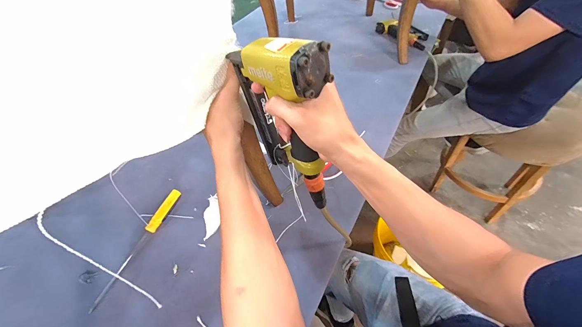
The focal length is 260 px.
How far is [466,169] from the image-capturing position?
158.4 centimetres

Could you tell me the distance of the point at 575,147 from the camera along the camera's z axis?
913 mm

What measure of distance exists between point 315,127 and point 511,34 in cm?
74.8

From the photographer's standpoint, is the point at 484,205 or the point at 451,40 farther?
the point at 451,40

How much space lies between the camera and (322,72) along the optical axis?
0.805 ft

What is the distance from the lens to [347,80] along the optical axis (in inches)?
38.06

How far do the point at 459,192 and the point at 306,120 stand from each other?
1.512 m

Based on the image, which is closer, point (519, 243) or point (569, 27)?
point (569, 27)

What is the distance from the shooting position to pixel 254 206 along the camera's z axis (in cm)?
30.9

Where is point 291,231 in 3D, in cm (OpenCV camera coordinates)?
(0.1, 15.2, 57.6)

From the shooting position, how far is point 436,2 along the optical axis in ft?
3.109

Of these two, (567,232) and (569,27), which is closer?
(569,27)

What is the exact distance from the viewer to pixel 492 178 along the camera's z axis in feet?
5.080

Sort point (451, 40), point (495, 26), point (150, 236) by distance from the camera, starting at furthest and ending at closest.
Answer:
1. point (451, 40)
2. point (495, 26)
3. point (150, 236)

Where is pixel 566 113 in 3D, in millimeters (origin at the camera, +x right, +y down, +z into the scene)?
(1076, -197, 1010)

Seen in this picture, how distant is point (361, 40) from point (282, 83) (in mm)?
1074

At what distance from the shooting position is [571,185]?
1415mm

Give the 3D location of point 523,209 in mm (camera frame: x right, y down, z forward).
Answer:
(1234, 246, 1374)

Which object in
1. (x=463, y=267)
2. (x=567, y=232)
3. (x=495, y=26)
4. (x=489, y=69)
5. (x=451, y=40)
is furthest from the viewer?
(x=451, y=40)

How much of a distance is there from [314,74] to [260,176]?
1.019 feet

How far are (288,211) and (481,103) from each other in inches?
33.10

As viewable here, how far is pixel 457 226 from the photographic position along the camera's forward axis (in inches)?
11.27

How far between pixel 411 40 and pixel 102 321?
4.265ft
